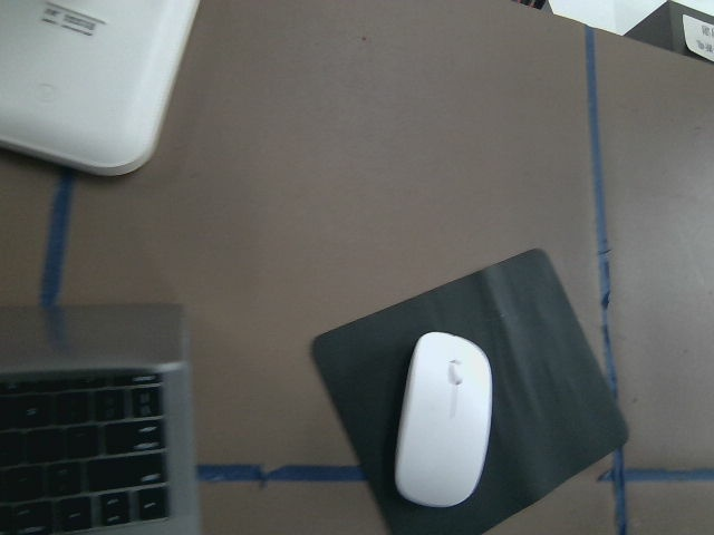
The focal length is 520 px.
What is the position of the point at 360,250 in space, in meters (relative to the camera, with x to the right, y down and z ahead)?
(0.002, -0.014, 0.369)

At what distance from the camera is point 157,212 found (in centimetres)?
33.2

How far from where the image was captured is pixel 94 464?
11.17 inches

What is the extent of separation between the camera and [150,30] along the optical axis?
33.7 cm

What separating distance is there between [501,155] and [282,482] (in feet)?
0.976

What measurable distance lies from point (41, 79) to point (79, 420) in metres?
0.204

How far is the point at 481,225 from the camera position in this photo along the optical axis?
404 millimetres

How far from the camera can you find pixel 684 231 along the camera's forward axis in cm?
46.9

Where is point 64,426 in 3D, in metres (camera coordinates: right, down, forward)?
(-0.161, 0.086, 0.284)

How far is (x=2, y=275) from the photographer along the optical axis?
0.297m

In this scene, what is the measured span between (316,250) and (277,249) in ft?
0.088

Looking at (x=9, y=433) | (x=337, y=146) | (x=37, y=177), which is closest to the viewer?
(x=9, y=433)

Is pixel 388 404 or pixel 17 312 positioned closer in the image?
pixel 17 312

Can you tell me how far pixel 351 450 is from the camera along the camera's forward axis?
1.106 feet

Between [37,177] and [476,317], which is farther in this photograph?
[476,317]

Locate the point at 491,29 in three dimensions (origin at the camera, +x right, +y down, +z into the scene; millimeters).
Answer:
(117, -210, 452)

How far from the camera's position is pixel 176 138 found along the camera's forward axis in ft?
1.134

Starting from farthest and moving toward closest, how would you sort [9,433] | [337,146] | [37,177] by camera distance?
1. [337,146]
2. [37,177]
3. [9,433]

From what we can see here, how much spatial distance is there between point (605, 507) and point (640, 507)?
33 millimetres

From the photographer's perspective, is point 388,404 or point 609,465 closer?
point 388,404

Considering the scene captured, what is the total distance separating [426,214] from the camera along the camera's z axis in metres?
0.392

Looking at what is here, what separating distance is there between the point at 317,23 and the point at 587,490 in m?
0.406

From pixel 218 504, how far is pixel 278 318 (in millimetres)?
116
